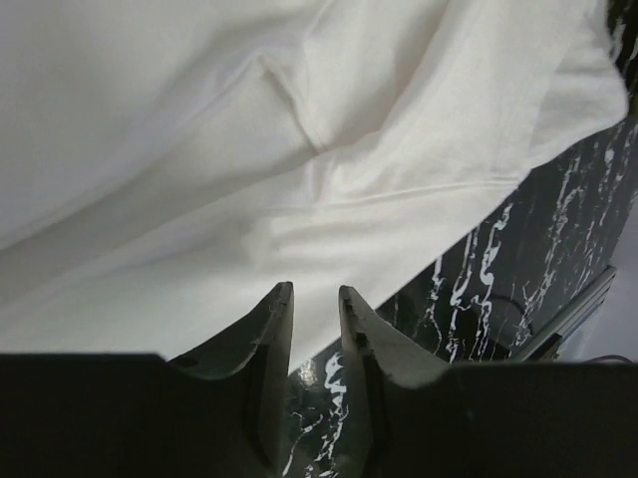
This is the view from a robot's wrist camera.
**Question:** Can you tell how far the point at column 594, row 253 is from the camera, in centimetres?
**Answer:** 54.9 centimetres

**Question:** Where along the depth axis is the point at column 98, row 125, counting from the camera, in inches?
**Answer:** 4.5 inches

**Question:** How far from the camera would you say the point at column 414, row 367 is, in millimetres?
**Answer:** 73 millimetres

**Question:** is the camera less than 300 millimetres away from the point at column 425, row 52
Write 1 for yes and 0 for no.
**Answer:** 1

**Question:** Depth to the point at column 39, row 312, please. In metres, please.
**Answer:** 0.125 metres

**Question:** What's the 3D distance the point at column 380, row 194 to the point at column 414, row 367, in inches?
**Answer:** 5.2 inches

